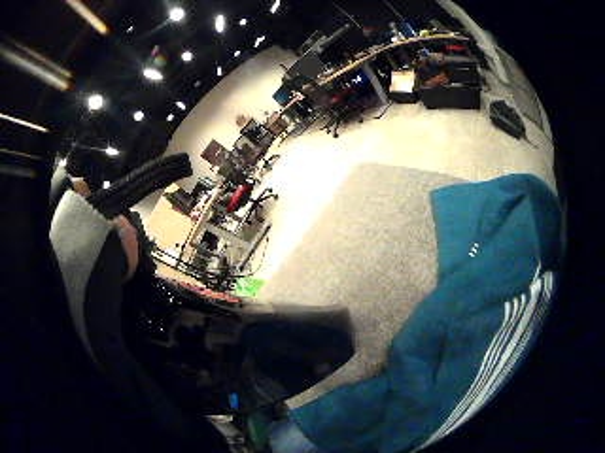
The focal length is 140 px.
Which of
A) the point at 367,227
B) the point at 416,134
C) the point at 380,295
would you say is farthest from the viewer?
the point at 416,134

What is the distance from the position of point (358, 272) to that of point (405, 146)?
3.890ft

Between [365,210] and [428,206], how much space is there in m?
0.10

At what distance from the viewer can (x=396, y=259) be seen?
163mm

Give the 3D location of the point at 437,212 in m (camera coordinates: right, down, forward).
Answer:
(0.175, -0.008, 0.147)

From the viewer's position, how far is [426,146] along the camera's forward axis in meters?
0.76

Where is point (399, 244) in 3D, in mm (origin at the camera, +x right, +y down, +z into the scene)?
(126, 36, 170)

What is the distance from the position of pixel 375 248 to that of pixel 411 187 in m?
0.12

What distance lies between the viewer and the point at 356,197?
0.883ft

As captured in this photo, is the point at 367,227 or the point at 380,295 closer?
the point at 380,295

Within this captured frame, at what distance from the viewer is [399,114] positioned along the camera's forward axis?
106.9cm

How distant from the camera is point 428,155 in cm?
72.5

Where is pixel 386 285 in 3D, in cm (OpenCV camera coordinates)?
(10.0, 8.5, 15.4)

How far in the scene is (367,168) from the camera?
0.29 m

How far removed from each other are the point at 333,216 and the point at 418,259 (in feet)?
0.57

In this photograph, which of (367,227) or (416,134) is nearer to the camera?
(367,227)

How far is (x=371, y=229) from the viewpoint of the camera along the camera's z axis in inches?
8.37

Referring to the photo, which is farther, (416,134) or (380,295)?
(416,134)

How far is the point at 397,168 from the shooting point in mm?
234

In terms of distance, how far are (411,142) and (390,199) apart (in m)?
1.10

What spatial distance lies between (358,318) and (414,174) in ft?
0.80

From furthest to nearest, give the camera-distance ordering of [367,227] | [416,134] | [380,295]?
[416,134]
[367,227]
[380,295]

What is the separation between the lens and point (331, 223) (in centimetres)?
27.8
